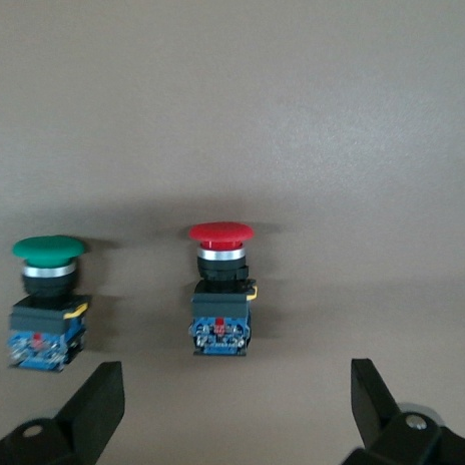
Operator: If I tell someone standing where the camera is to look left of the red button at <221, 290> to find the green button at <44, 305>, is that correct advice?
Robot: yes
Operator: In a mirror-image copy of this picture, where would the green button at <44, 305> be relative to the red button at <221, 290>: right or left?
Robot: right
